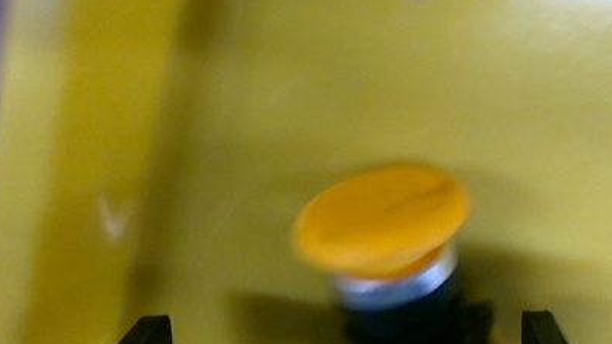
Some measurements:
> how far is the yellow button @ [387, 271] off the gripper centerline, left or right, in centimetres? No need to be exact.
Right by 1 centimetre
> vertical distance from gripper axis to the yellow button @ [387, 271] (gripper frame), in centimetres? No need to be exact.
Up by 3 centimetres
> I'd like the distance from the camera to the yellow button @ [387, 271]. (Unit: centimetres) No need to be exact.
Approximately 12 centimetres
